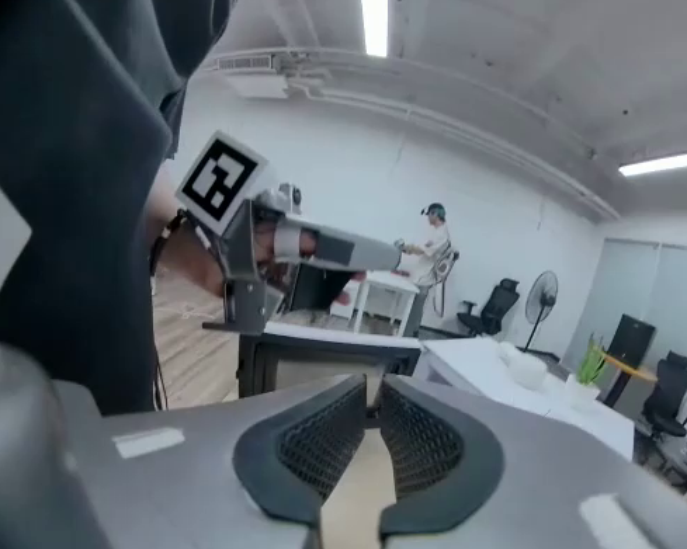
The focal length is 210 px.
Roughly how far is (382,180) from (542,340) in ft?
12.665

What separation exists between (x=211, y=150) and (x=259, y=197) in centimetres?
6.3

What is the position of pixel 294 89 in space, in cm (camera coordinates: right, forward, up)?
(-83.4, 260.5, 275.5)

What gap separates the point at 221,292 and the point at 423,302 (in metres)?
2.707

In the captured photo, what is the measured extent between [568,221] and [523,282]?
1.428 m

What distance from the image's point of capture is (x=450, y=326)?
2.950 metres

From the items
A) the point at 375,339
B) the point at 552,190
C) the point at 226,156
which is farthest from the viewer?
the point at 552,190

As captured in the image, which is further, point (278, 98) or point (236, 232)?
point (278, 98)

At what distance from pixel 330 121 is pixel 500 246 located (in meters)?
3.200

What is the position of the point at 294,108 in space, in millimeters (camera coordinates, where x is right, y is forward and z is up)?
(-855, 2870, 2590)

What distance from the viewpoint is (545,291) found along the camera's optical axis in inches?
87.79

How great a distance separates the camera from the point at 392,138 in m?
2.711

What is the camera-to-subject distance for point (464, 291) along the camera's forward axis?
2828 millimetres

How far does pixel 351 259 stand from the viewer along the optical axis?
17.9cm

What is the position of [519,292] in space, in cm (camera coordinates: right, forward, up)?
(275.1, 264.6, -28.8)

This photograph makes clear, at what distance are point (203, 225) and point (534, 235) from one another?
389.5 cm

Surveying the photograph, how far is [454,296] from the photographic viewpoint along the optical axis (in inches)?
113.03

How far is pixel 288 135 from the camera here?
2.959 metres

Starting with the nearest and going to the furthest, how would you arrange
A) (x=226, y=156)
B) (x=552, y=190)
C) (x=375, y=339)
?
1. (x=226, y=156)
2. (x=375, y=339)
3. (x=552, y=190)

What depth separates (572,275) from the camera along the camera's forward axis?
94.09 inches

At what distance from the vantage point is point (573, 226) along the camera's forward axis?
7.531 ft

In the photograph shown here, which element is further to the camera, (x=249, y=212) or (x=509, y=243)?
(x=509, y=243)

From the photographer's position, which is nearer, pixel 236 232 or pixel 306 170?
pixel 236 232
